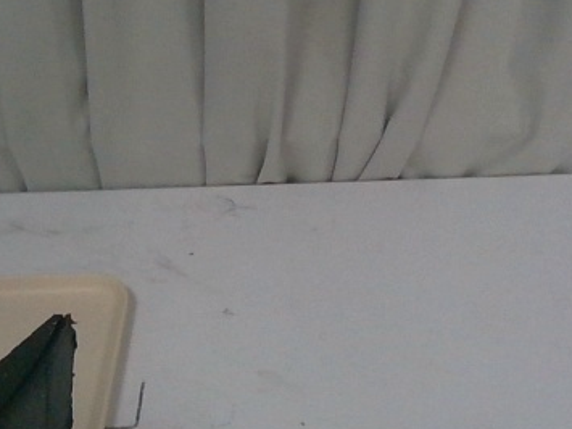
What distance is there between the surface at <50, 281> and the surface at <382, 333>? Round it. Answer in a sentence.
Answer: The distance of the surface at <50, 281> from the surface at <382, 333> is about 10 in.
What distance is there between the surface at <190, 241> and the surface at <464, 21>? Round it. Answer in a sentence.
Answer: The distance of the surface at <190, 241> from the surface at <464, 21> is about 12 in.
What distance is there between the surface at <65, 216> and the surface at <161, 262>? Round it. Answer in a sentence.
Answer: The distance of the surface at <65, 216> from the surface at <161, 262> is about 5 in.
whether the surface at <65, 216> is farther from the viewer than the surface at <382, 333>
True or false?
Answer: True.
